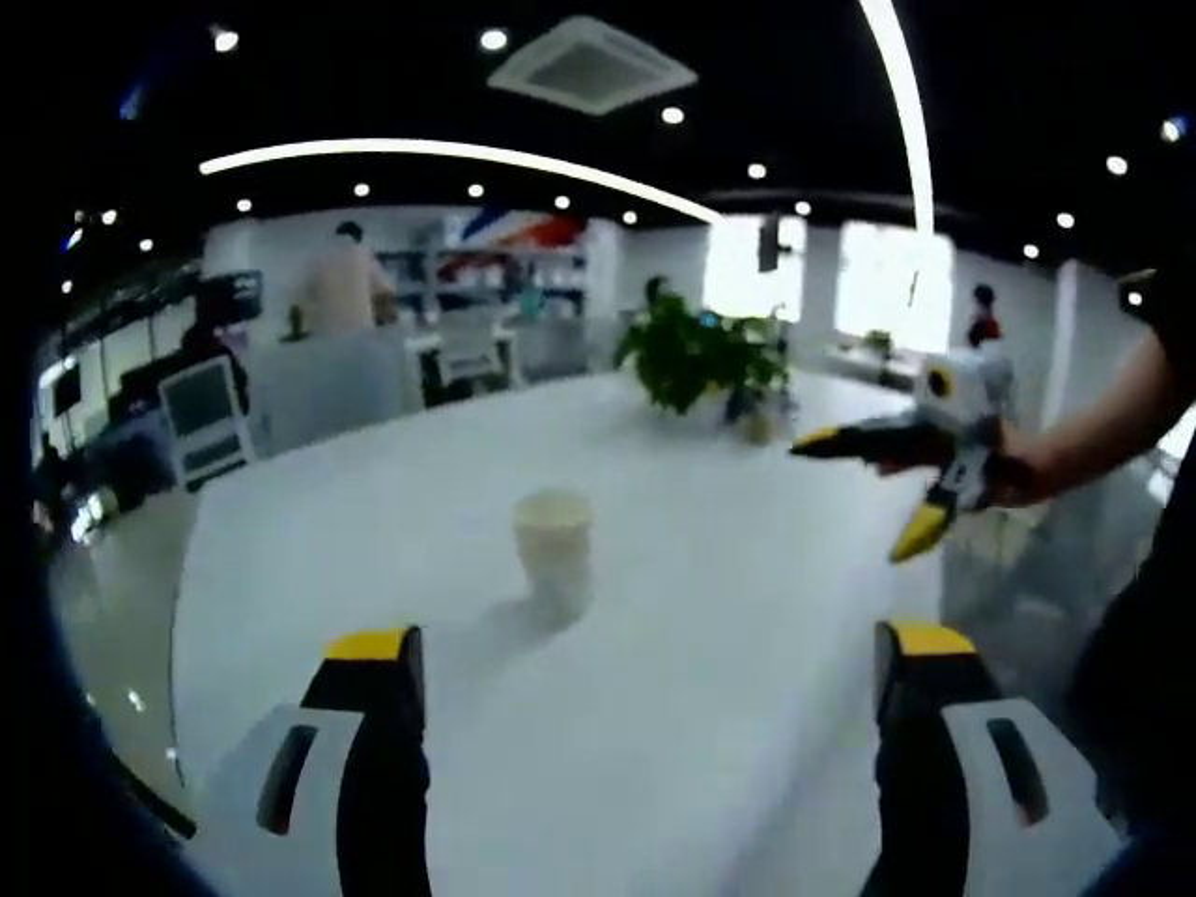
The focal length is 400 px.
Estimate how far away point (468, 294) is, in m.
4.612
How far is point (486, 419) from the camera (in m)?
0.942
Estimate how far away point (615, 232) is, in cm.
597.2
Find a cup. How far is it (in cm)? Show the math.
Position in the image: (554, 518)
Opposite edges: (520, 555), (589, 555)
Apparent size = 589 - 520 = 69 px
Physical size: about 6.3 cm
Distance = focal length * physical size / apparent size = 400 * 6.3 / 69 = 36.5 cm
